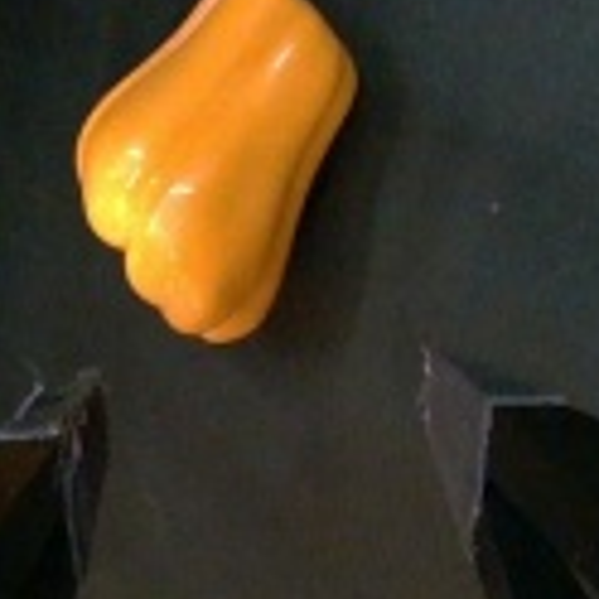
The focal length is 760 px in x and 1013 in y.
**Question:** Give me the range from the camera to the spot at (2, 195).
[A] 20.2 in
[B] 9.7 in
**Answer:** B

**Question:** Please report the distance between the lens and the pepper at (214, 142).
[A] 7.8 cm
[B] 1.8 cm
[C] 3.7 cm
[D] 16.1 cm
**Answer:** D

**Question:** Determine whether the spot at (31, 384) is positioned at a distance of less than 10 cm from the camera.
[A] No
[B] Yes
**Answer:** A

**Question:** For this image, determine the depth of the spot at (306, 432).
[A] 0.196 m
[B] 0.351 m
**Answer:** A

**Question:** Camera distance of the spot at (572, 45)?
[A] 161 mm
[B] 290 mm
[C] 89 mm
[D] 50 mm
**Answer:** A

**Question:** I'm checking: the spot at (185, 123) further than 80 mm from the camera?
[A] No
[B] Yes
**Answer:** B

